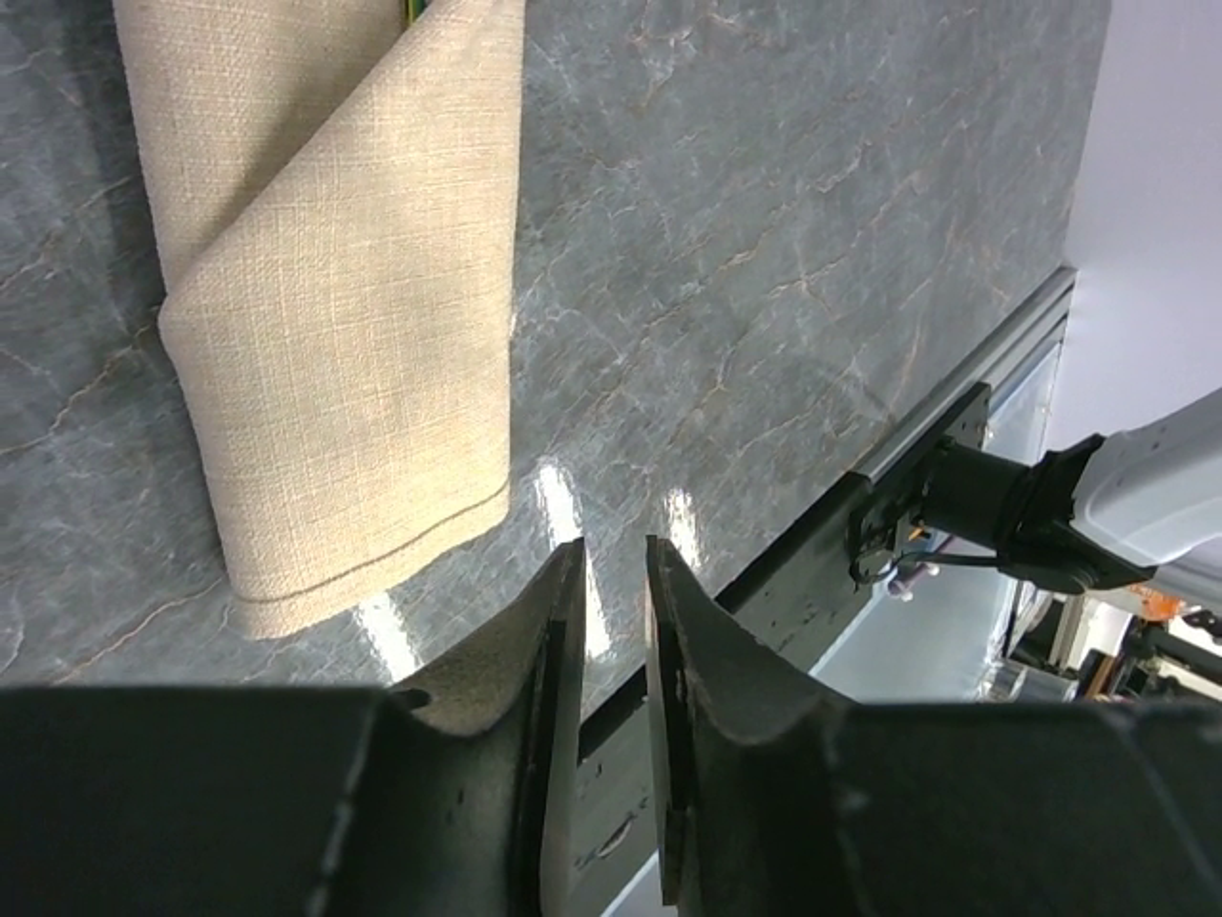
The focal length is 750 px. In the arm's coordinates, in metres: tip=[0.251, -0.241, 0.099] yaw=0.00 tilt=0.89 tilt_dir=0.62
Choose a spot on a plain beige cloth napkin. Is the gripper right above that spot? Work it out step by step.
Plain beige cloth napkin: at (329, 151)
Spot straight below the gripper: (430, 462)
Gap right in the image ≈ -0.018 m
Gap up in the image ≈ 0.075 m
Image right, in the arm's axes = (cos(yaw), sin(yaw)) = (cos(0.00), sin(0.00)) = (1.000, 0.000)
Image up, in the arm's axes = (-sin(yaw), cos(yaw)) = (0.000, 1.000)
Move = gap right * image right + gap up * image up = -0.018 * (1.000, 0.000) + 0.075 * (0.000, 1.000) = (-0.018, 0.075) m
Goal = tip + move = (0.251, -0.241) + (-0.018, 0.075) = (0.233, -0.166) m
Distance to move = sqrt((-0.018)^2 + 0.075^2) = 0.077 m
Lined up (within 0.02 m)? 0.077 >= 0.02, so no
